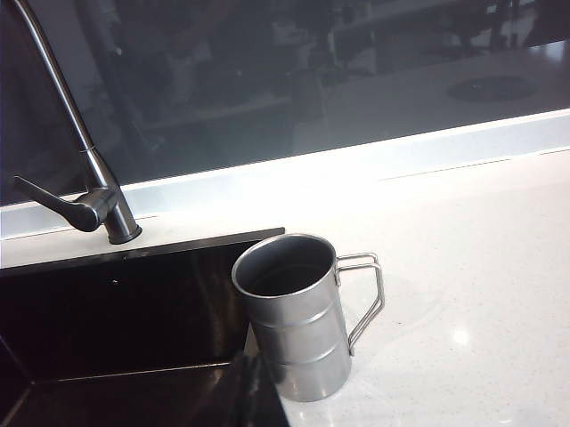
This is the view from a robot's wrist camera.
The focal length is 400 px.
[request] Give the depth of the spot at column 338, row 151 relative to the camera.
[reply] Around 59.6 centimeters.
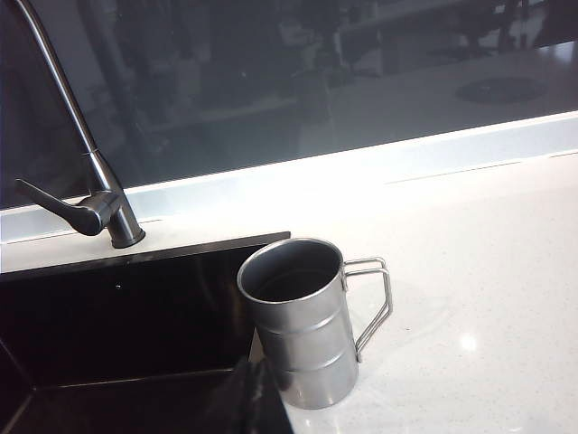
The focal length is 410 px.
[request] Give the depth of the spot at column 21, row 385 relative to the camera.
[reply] Around 61.7 centimeters.
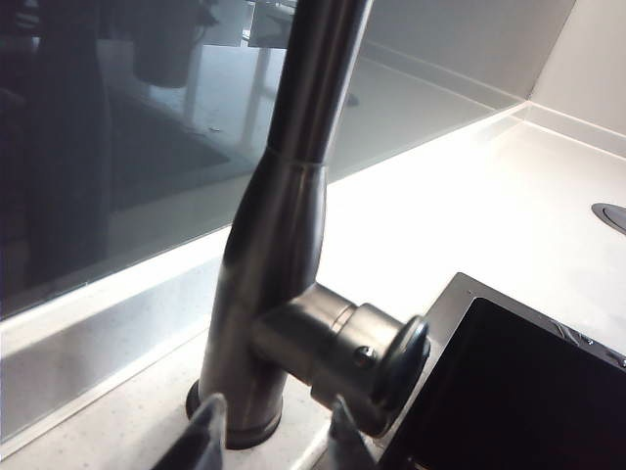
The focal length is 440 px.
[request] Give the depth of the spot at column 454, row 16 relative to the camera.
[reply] Around 45.8 centimeters.
